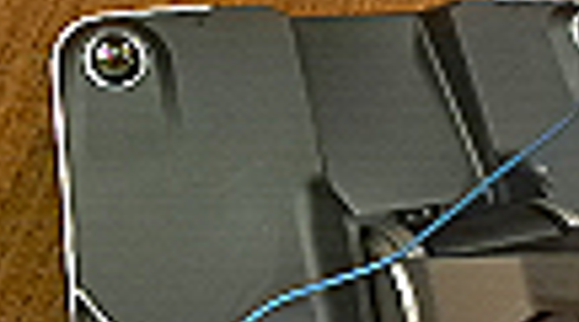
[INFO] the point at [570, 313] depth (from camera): 271 mm.
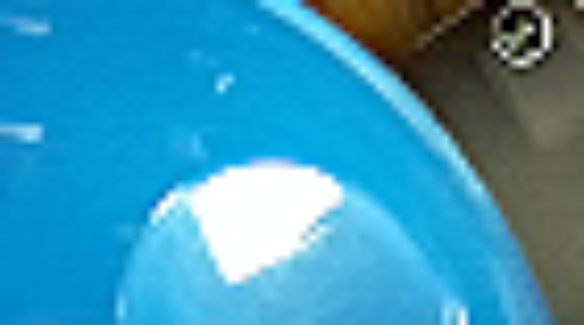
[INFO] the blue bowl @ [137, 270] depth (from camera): 214 mm.
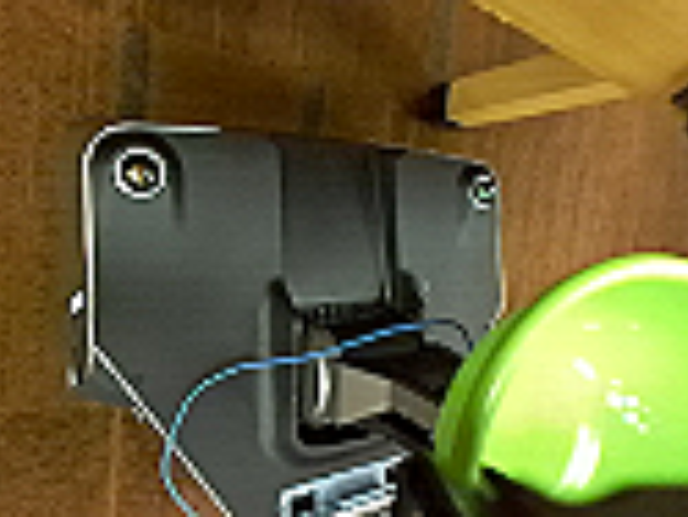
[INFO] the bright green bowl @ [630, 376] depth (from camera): 160 mm.
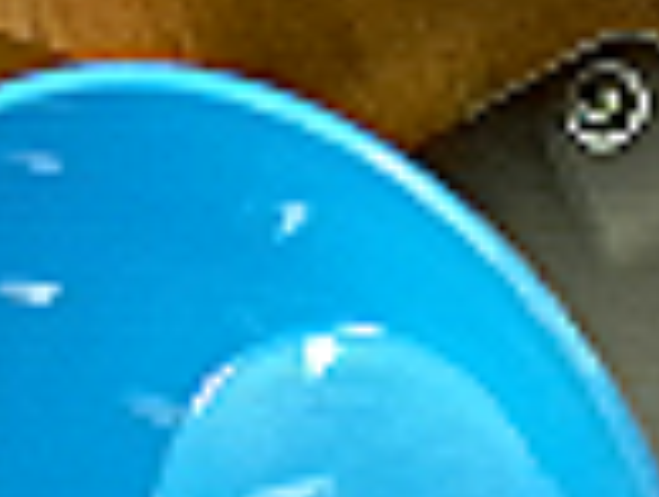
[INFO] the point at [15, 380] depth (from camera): 194 mm.
